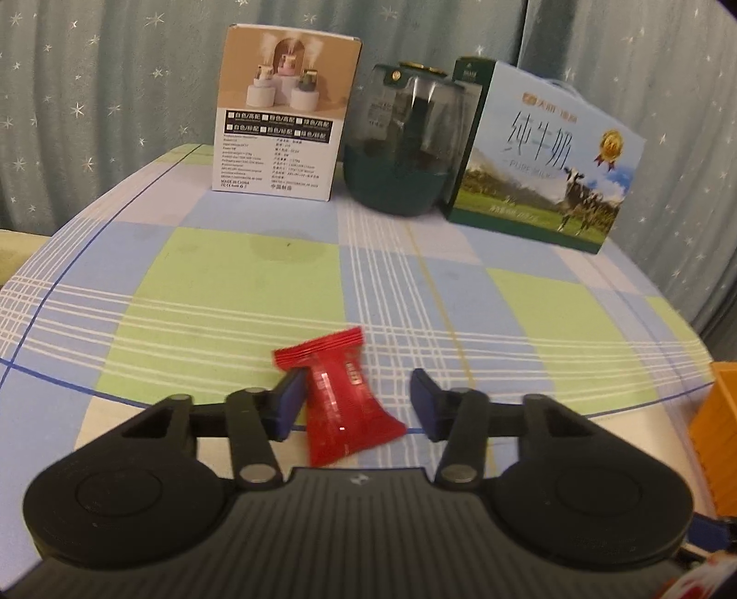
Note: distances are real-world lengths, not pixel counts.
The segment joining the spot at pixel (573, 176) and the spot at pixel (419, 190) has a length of 21.4 cm.
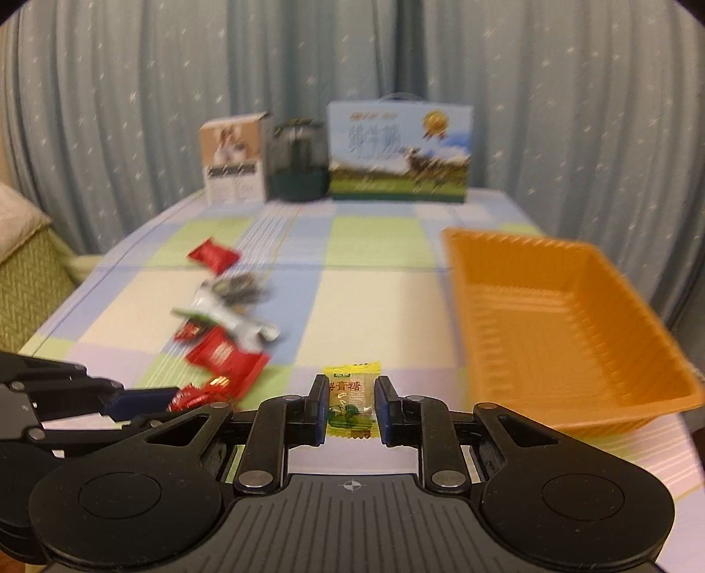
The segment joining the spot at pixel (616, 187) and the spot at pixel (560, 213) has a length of 27.1 cm.
